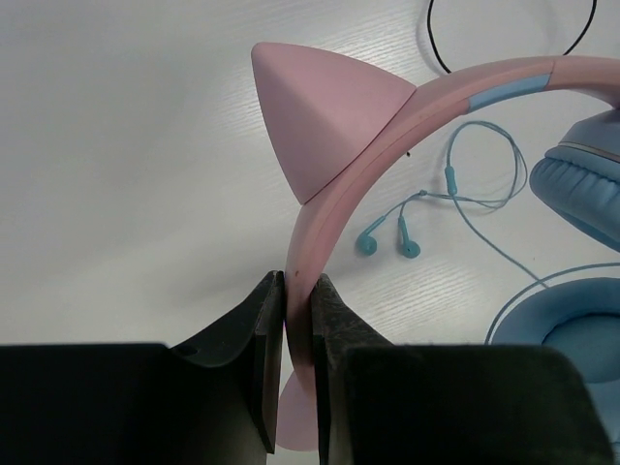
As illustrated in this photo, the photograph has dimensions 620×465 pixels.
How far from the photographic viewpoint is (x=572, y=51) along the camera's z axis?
34.6 centimetres

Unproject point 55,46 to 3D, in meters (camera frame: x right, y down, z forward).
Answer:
(-0.190, -0.142, 0.277)

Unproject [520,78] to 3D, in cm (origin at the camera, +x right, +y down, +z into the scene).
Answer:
(5.8, -4.5, 10.5)

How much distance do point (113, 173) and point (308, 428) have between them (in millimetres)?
235

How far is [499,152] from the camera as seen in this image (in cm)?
34.0

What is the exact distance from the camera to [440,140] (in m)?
0.330

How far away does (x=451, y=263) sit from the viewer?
340 millimetres

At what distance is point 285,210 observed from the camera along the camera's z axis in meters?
0.312

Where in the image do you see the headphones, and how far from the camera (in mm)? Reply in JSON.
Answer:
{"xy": [321, 126], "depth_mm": 109}

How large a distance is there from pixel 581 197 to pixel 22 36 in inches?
14.17

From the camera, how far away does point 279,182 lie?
310 mm

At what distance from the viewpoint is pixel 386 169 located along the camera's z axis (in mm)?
111

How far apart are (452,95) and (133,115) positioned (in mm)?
261

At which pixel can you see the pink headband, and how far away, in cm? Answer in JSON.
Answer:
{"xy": [342, 199], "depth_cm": 11.2}

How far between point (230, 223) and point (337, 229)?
20.3cm

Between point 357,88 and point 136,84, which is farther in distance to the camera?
point 136,84

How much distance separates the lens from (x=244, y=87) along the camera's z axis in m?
0.301
